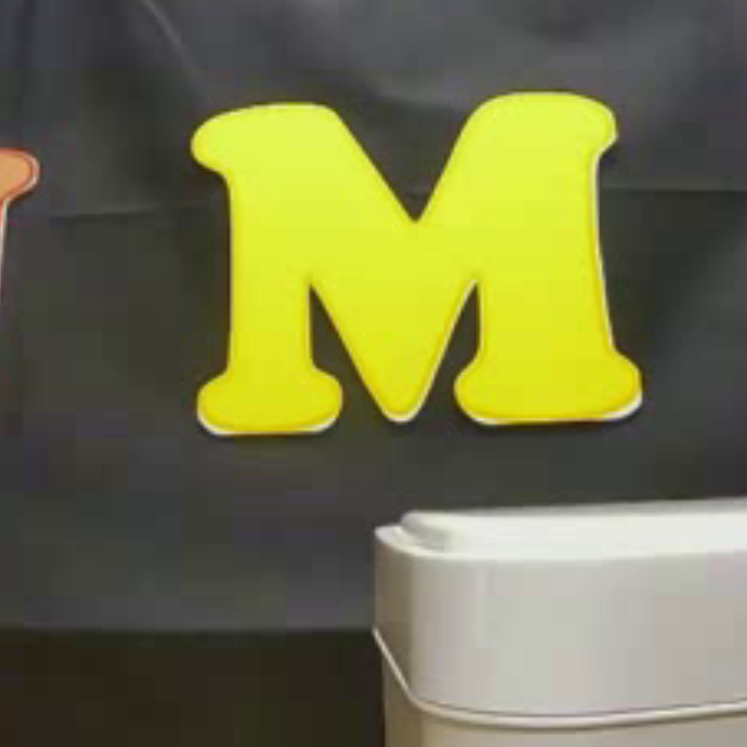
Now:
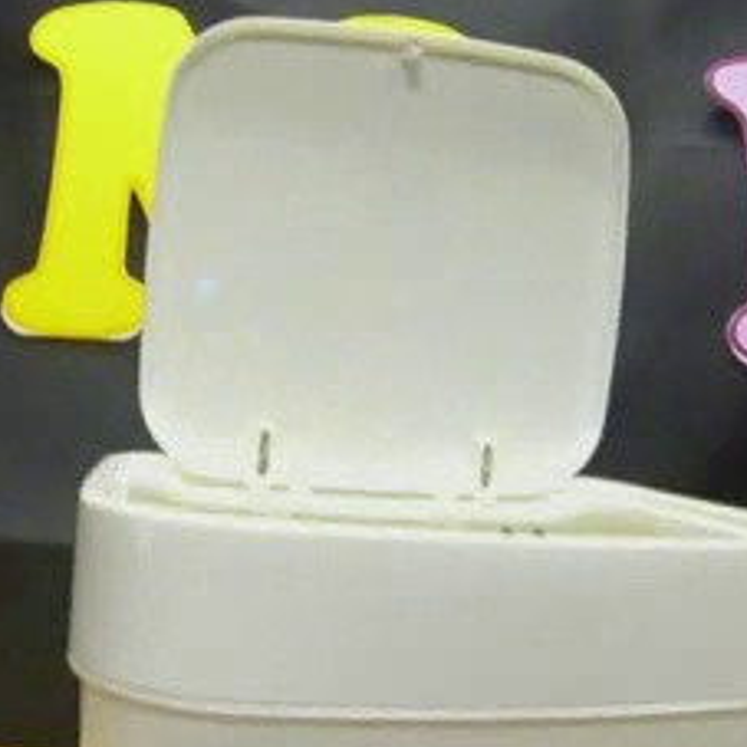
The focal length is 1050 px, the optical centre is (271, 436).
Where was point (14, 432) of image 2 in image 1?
[225, 531]
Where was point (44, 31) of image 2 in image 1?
[204, 139]
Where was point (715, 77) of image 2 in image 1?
out of view
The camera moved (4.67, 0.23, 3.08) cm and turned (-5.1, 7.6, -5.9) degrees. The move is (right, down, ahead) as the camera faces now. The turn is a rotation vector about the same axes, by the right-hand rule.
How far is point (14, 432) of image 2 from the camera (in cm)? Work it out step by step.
Match in image 1: (225, 531)
Lens distortion: too large to triangulate
Depth ≈ 72.0 cm
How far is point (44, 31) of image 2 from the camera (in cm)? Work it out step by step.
Match in image 1: (204, 139)
Lens distortion: too large to triangulate
Depth ≈ 72.9 cm
